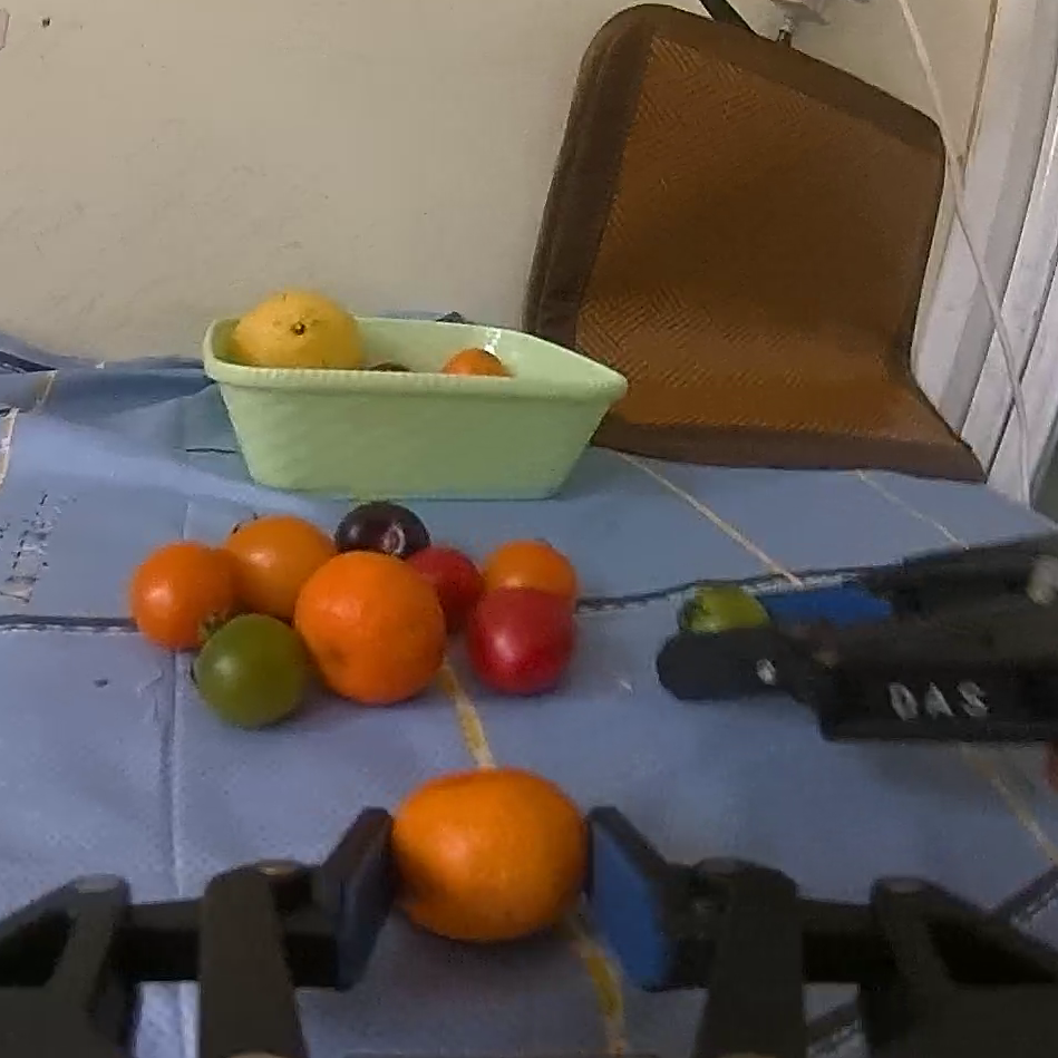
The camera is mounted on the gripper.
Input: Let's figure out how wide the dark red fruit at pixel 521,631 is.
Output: Approx. 2.8 cm.
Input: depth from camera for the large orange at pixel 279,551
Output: Approx. 22.8 cm.
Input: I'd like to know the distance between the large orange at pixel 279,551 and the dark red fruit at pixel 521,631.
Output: Approx. 7.3 cm.
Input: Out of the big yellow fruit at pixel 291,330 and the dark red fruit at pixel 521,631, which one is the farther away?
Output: The big yellow fruit.
